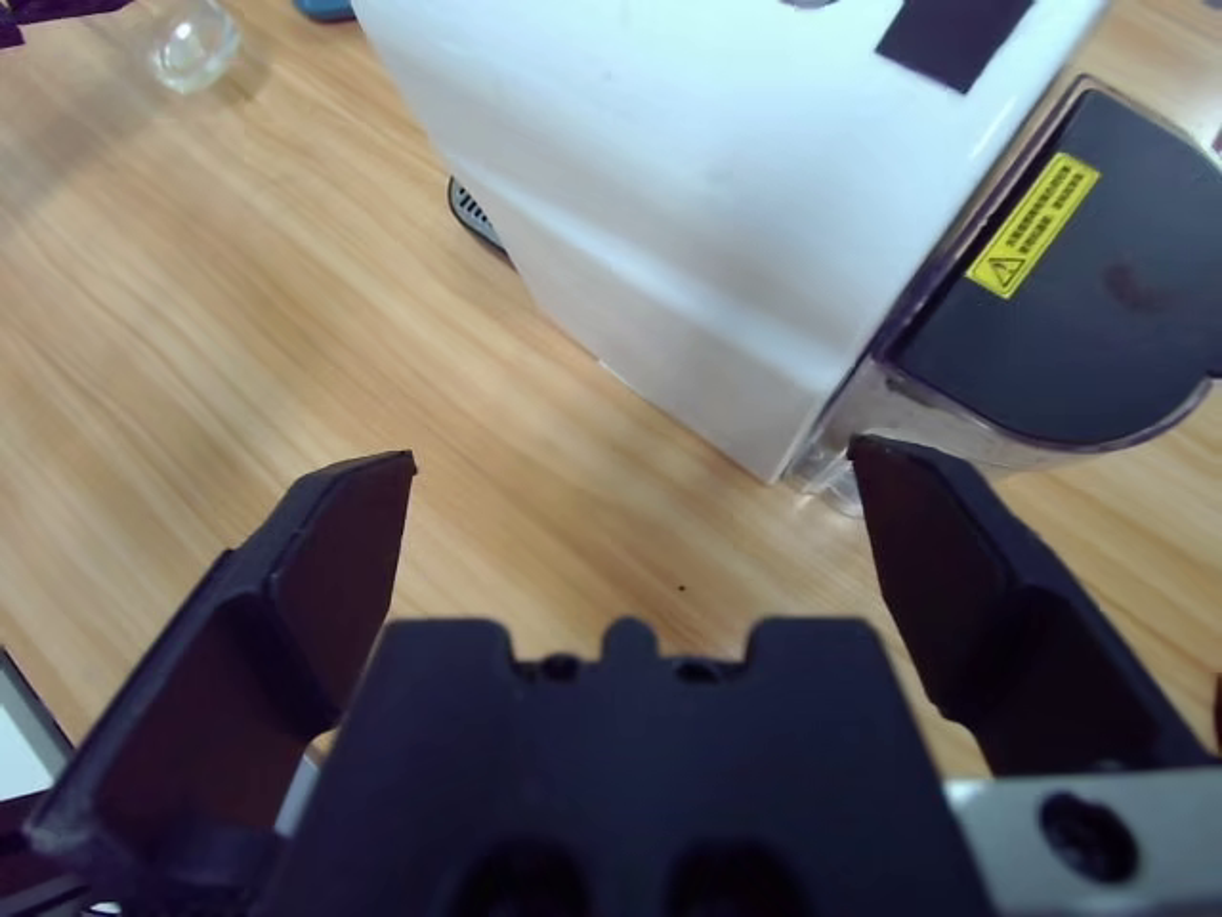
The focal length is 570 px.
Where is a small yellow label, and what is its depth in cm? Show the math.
Pixel: (1066, 180)
Opposite edges: (1015, 210), (1054, 240)
Span in pixels = sqrt((1054 - 1015)**2 + (240 - 210)**2) = 49 px
True span ~ 1.3 cm
Distance from the camera = focal length * true span / span in pixels = 570 * 1.3 / 49 = 15.1 cm
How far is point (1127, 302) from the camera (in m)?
0.14
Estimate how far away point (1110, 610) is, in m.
0.28
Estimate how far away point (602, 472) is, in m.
0.32
